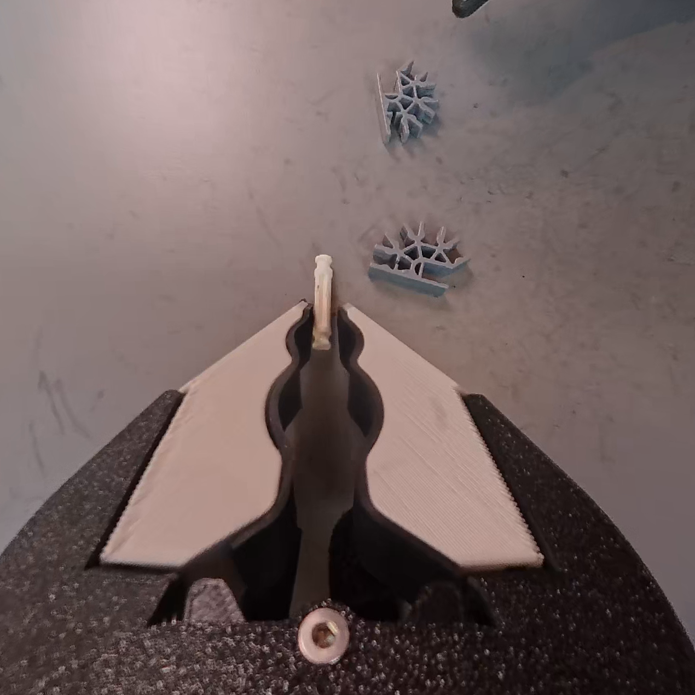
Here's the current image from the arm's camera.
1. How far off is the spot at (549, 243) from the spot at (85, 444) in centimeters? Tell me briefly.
~17.8 centimeters
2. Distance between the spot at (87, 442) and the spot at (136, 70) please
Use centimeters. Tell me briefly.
Estimated: 14.3 centimeters.
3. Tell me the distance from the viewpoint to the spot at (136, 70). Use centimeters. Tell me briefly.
17.2 centimeters.
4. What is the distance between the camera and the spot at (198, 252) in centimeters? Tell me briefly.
The depth is 15.7 centimeters.
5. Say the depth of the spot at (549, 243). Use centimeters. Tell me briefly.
Its depth is about 17.2 centimeters.
